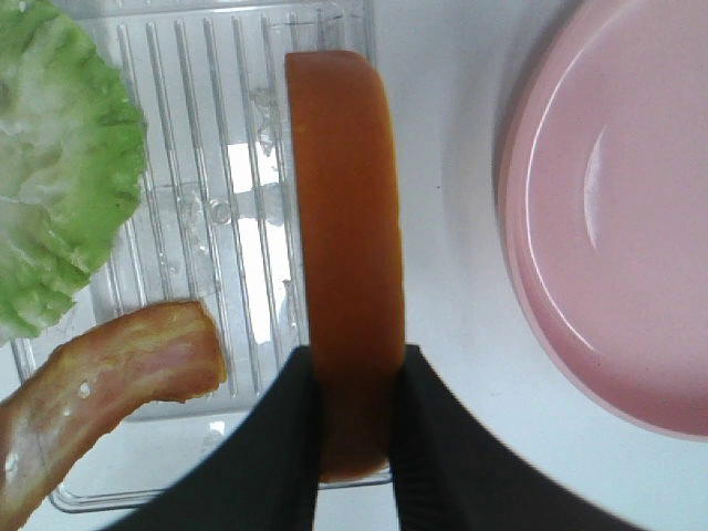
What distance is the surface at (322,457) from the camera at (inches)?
~4.1 in
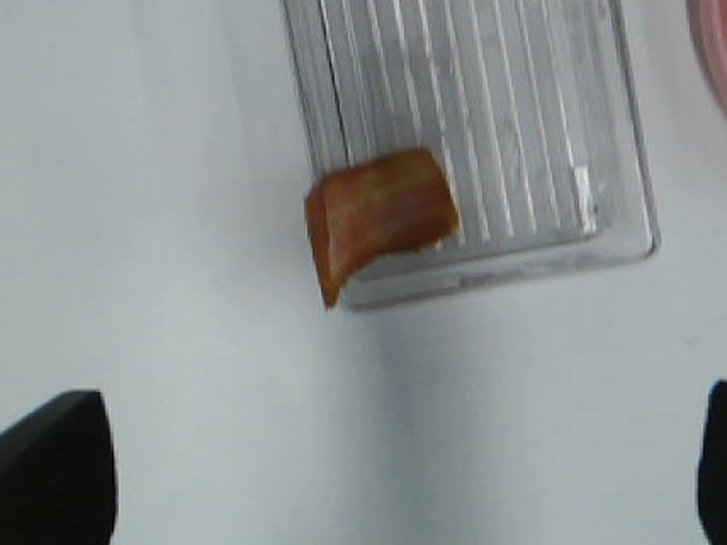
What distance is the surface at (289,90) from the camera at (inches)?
~14.5 in
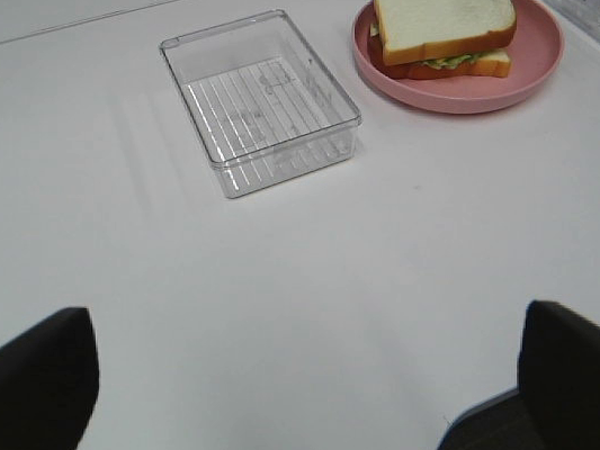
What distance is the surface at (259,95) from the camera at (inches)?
~21.9 in
